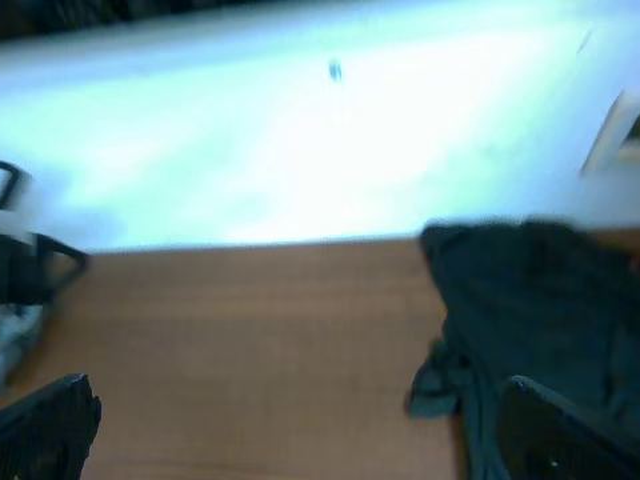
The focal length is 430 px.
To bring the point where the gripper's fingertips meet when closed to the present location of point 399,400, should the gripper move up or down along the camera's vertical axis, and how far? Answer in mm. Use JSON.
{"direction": "down", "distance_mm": 190}

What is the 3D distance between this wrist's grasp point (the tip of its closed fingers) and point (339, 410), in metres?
0.558

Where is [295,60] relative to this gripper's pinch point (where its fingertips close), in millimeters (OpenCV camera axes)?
(-25, -253, 430)

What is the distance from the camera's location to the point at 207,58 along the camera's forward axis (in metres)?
0.520

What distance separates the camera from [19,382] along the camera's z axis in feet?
2.255

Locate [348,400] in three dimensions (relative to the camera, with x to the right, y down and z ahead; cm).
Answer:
(4.0, 22.9, 62.1)

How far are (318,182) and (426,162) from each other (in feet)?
0.542

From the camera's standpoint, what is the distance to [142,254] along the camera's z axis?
834 mm

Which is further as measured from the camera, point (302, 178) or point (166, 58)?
point (302, 178)

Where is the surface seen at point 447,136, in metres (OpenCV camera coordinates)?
(0.177, -0.144, 0.614)

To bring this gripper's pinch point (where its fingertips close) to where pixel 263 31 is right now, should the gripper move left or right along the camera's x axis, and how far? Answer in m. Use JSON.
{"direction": "left", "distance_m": 0.061}

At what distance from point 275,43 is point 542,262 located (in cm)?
51.2

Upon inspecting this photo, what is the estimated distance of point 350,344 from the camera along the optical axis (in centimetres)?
67.3

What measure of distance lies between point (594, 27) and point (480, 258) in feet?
1.122

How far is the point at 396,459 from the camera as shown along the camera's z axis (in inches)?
22.32

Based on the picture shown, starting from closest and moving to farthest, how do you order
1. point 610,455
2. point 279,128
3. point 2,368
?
1. point 610,455
2. point 279,128
3. point 2,368

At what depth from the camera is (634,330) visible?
23.88 inches

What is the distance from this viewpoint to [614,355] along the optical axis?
1.941 ft

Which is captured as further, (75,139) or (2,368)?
(2,368)

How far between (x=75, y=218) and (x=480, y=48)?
70.4cm

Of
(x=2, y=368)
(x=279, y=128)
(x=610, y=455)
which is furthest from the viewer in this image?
(x=2, y=368)

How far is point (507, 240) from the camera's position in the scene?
2.342ft

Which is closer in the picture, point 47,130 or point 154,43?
point 154,43

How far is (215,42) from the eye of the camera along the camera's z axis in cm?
51.0

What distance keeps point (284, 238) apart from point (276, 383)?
0.866 ft

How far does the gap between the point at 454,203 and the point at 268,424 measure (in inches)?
17.58

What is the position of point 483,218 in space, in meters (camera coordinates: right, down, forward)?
(0.273, -0.037, 0.742)
